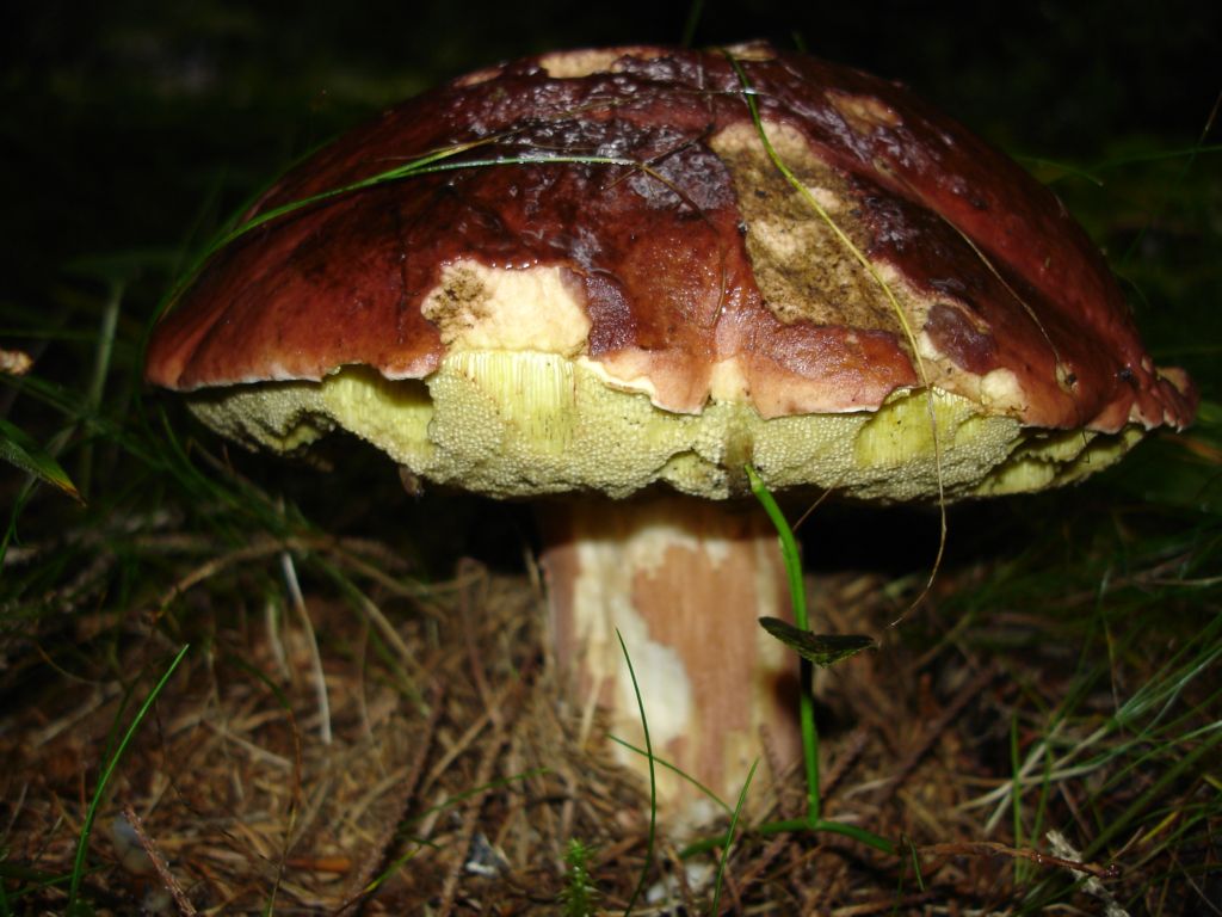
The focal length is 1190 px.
**For this image, determine the depth of point (634, 90).**
0.201 m

**Estimate depth: the mushroom stem at (674, 635).**
0.235 m

**Could you estimate how far the mushroom at (674, 338) is from the camera?**
0.176 m

**Which one is more in the foreground, point (1094, 508) or point (549, 223)?**
Point (549, 223)

**Tell me the distance from the viewpoint to point (424, 207).**
0.188 m

**Between the mushroom stem at (674, 635) and the mushroom at (674, 338), how far is it?**
0.079 m

